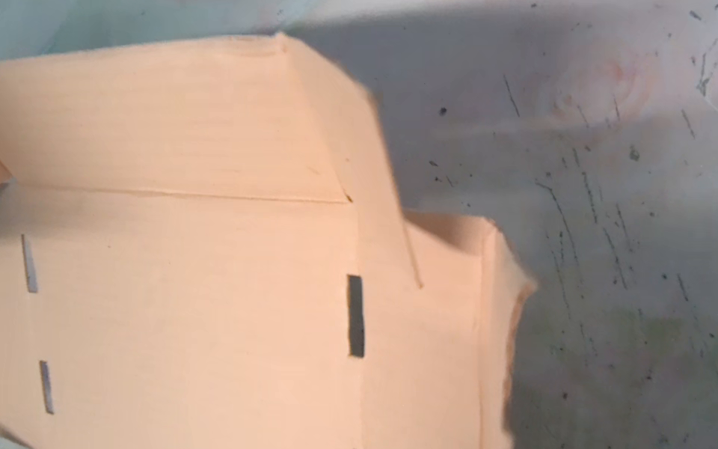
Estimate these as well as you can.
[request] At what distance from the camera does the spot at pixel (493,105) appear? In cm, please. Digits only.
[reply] 18.6
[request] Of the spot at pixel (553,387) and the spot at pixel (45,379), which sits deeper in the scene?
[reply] spot at pixel (45,379)
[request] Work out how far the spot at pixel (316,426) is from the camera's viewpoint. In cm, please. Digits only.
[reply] 15.6
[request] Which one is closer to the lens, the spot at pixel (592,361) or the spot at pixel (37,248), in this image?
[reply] spot at pixel (592,361)
